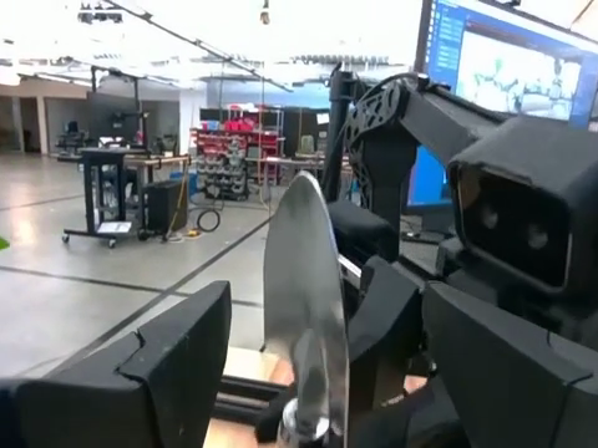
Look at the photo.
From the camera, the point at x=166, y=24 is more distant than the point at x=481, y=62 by 4.62 metres.
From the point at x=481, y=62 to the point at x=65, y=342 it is 2.47 metres.
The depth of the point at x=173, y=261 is 3.68 metres.
